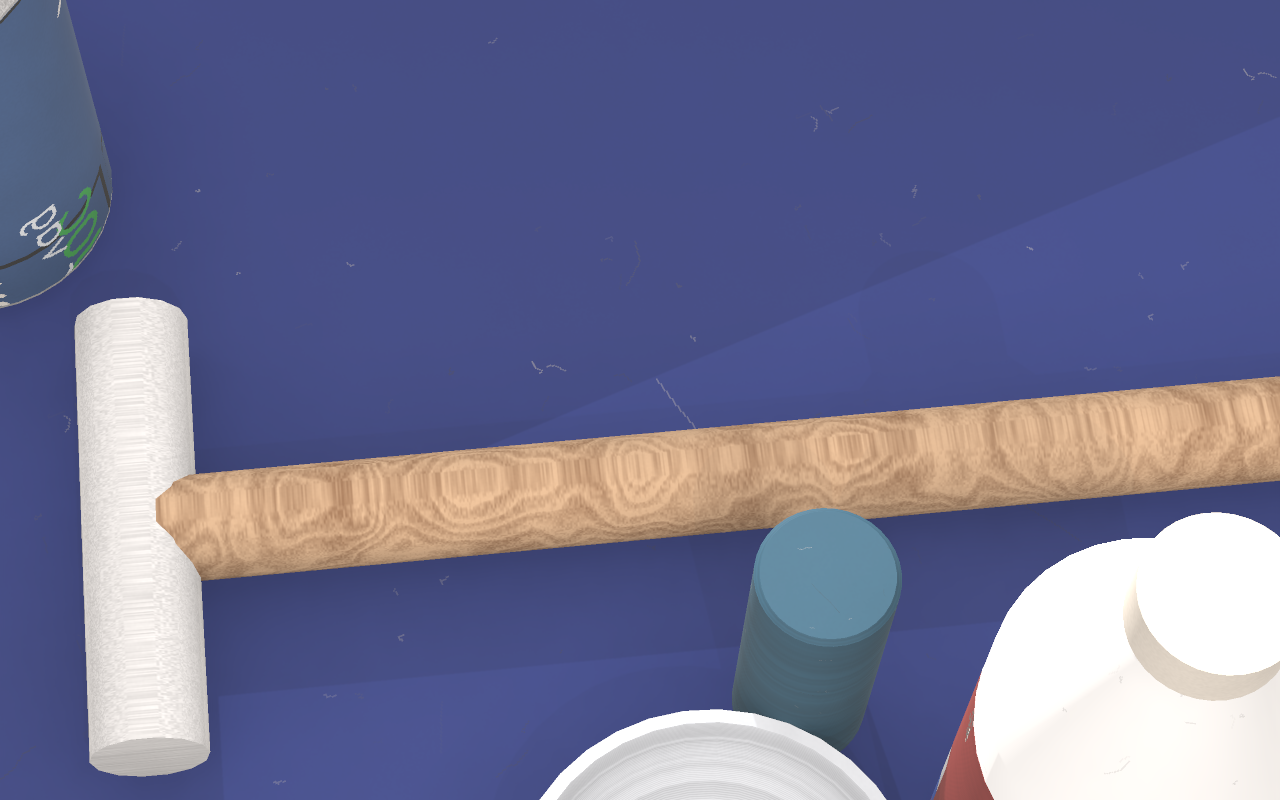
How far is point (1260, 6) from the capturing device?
30.41 inches

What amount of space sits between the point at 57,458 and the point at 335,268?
0.083m

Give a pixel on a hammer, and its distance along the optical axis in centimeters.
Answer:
[541,498], 68.0 centimeters

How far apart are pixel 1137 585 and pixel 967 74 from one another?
11.09 inches

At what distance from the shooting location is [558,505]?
68.1 cm

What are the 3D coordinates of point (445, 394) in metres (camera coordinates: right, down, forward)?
(-0.048, -0.001, 0.718)

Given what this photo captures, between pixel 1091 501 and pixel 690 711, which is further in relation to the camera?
pixel 1091 501

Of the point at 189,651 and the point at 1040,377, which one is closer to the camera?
the point at 189,651

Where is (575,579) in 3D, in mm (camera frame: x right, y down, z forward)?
(-15, 43, 698)

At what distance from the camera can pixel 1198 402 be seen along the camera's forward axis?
2.280 ft

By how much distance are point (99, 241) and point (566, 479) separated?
0.462 ft

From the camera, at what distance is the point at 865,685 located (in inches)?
25.37

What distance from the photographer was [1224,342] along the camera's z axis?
0.730m

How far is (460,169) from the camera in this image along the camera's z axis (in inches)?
29.31

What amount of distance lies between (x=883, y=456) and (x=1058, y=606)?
14.4 cm

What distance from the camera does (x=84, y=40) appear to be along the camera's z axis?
757 millimetres

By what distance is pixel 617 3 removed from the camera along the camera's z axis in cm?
76.7

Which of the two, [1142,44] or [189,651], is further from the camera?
[1142,44]
